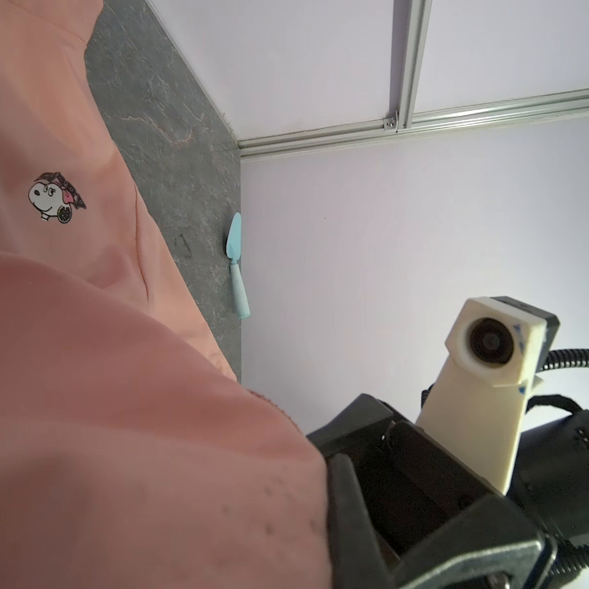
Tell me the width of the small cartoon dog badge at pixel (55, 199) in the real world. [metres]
0.03 metres
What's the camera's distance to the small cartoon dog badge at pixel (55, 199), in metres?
0.27 metres
